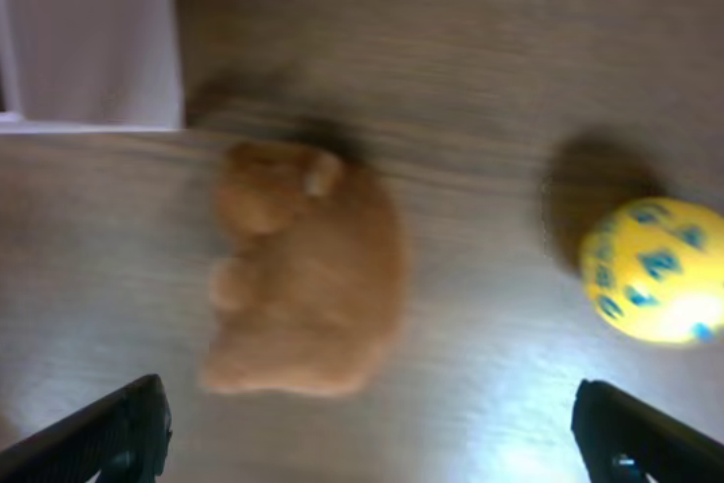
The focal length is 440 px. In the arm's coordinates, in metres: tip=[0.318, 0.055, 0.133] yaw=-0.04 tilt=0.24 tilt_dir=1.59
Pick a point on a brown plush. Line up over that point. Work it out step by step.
Brown plush: at (307, 286)
Going straight down, the gripper lands at: (381, 280)
Gap right in the picture ≈ -0.028 m
Gap up in the picture ≈ 0.002 m
Picture right, in the arm's axes = (cos(yaw), sin(yaw)) = (cos(-0.04), sin(-0.04)) = (0.999, -0.040)
Picture up, in the arm's axes = (-sin(yaw), cos(yaw)) = (0.040, 0.999)
Move = gap right × picture right + gap up × picture up = -0.028 × (0.999, -0.040) + 0.002 × (0.040, 0.999) = (-0.028, 0.003) m
Goal = tip + move = (0.318, 0.055) + (-0.028, 0.003) = (0.290, 0.058) m
Length of the move = √((-0.028)² + 0.003²) = 0.028 m
Lined up to begin with (within 0.02 m)? 0.028 ≥ 0.02, so no
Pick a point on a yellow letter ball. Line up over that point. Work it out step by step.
Yellow letter ball: at (668, 266)
Going straight down, the gripper lands at: (381, 280)
Gap right in the picture ≈ 0.117 m
Gap up in the picture ≈ 0.009 m
Picture right, in the arm's axes = (cos(yaw), sin(yaw)) = (cos(-0.04), sin(-0.04)) = (0.999, -0.040)
Picture up, in the arm's axes = (-sin(yaw), cos(yaw)) = (0.040, 0.999)
Move = gap right × picture right + gap up × picture up = 0.117 × (0.999, -0.040) + 0.009 × (0.040, 0.999) = (0.117, 0.004) m
Goal = tip + move = (0.318, 0.055) + (0.117, 0.004) = (0.435, 0.059) m
Length of the move = √(0.117² + 0.004²) = 0.117 m
Lined up to begin with (within 0.02 m)? 0.117 ≥ 0.02, so no
